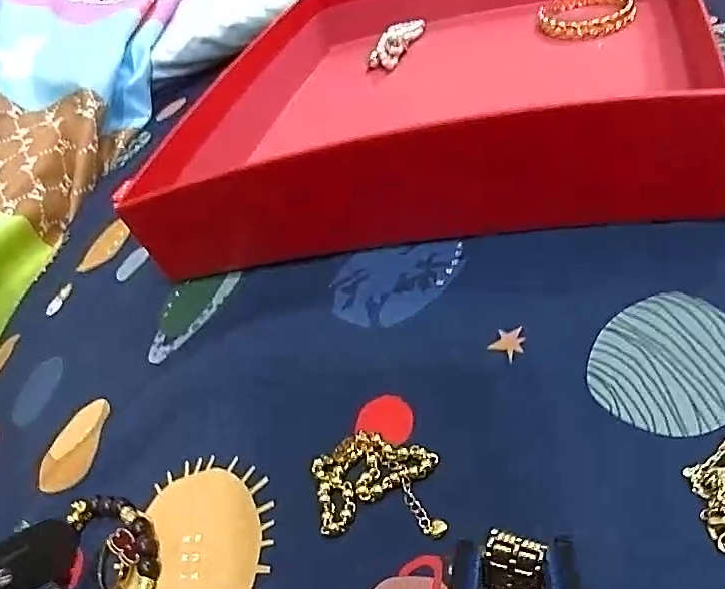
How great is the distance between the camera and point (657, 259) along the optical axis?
182mm

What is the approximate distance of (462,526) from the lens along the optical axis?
15.3 cm

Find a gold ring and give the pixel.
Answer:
(589,12)

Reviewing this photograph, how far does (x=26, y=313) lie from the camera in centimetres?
36.4

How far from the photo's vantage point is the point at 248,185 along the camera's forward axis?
22.8 cm

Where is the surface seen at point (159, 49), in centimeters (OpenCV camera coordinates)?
(-19.4, -22.6, 51.8)

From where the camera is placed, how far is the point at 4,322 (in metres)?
0.386

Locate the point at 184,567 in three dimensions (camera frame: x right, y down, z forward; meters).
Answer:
(-0.061, 0.083, 0.181)

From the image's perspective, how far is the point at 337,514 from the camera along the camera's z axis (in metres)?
0.170

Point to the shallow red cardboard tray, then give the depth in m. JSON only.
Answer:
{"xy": [432, 175], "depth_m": 0.203}

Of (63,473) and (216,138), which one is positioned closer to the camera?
(63,473)

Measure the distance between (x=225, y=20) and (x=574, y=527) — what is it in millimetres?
490

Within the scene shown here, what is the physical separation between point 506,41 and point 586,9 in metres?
0.054

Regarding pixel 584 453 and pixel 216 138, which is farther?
pixel 216 138

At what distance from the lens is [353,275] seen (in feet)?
0.765

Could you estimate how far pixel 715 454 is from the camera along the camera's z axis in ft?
0.441

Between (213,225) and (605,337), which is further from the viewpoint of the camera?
(213,225)

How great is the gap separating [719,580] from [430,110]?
0.251 m

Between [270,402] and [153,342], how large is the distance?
86mm
